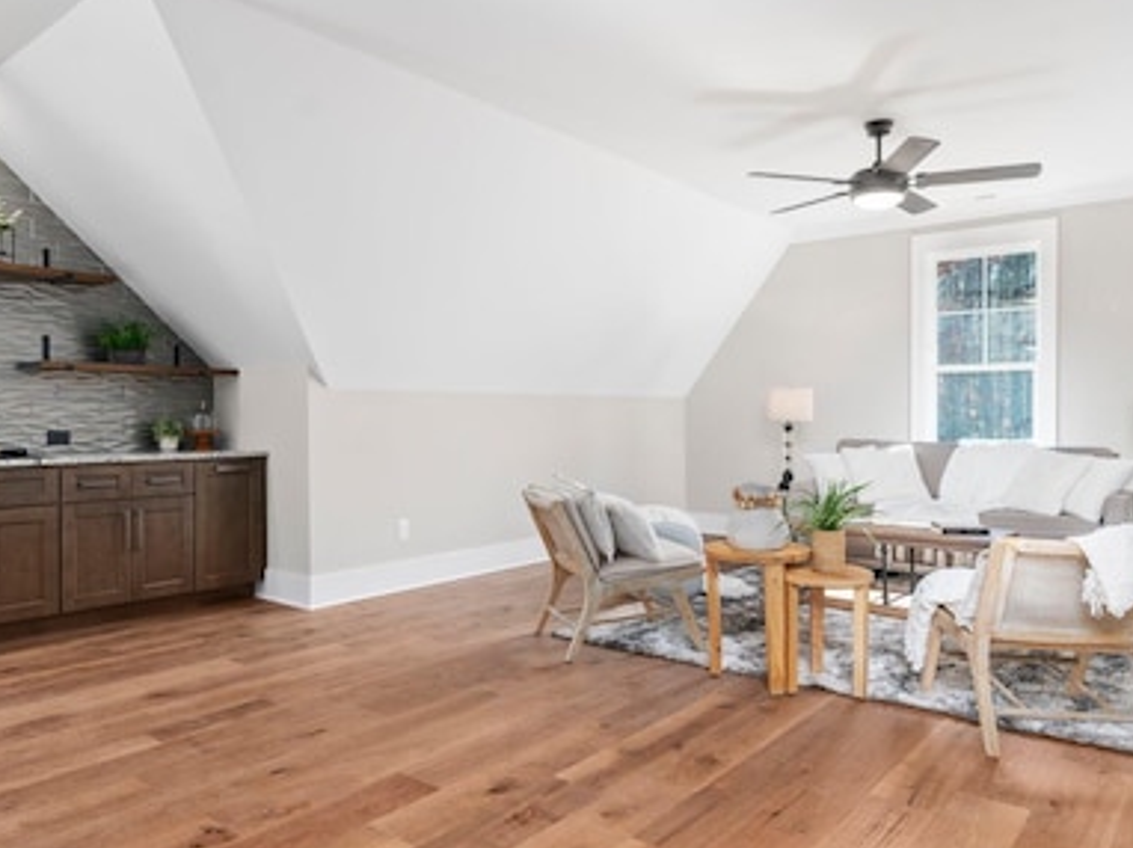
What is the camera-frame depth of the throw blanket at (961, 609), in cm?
338.5
